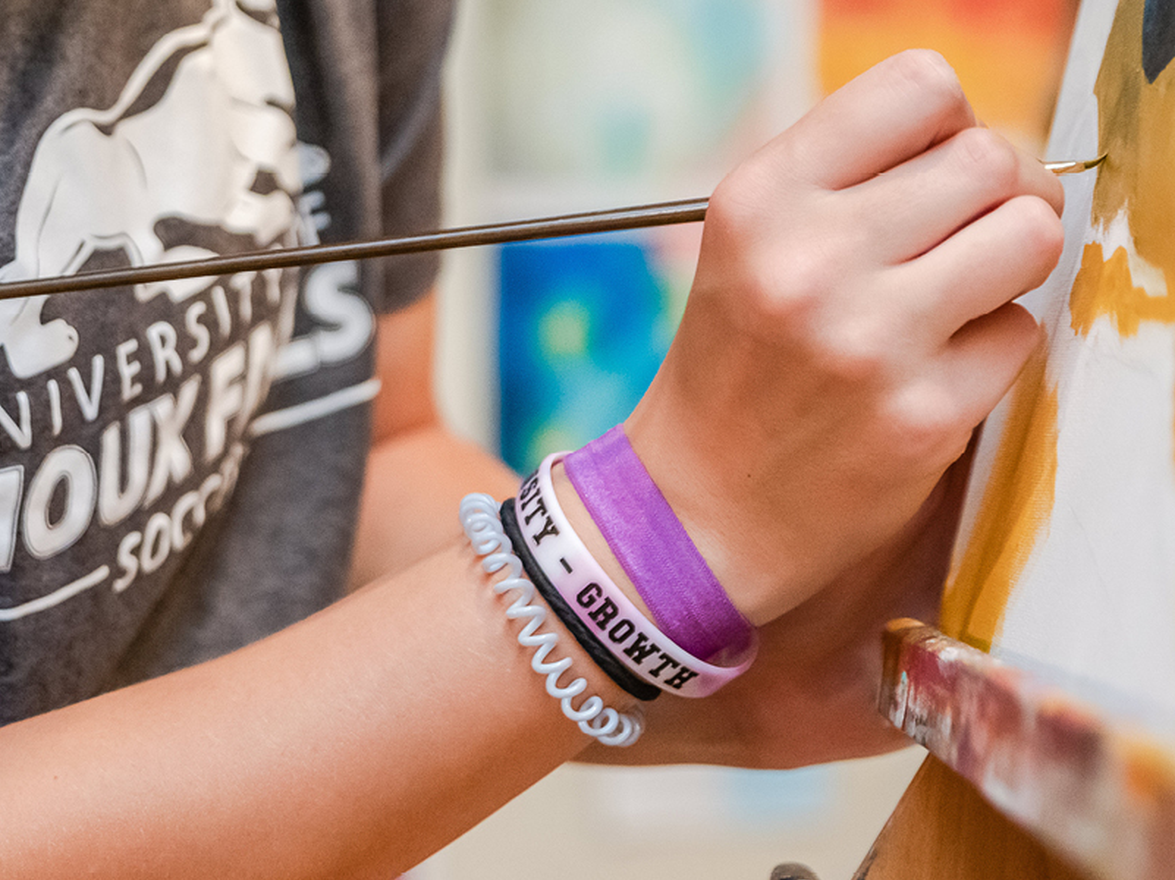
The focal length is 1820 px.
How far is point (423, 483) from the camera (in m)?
0.657
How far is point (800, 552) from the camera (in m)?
0.401
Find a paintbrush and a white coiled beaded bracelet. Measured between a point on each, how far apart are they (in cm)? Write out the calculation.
Paintbrush: at (373, 247), depth ≈ 44.7 cm
White coiled beaded bracelet: at (533, 629), depth ≈ 40.9 cm
Difference in the image plane ≈ 9.8 cm
Depth difference = 44.7 - 40.9 = 3.8 cm
Total distance = √(difference in the image plane² + depth difference²) = √(9.8² + 3.8²) = 10.5 cm
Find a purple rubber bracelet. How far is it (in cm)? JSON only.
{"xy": [654, 547], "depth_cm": 40.1}
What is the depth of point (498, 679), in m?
0.413
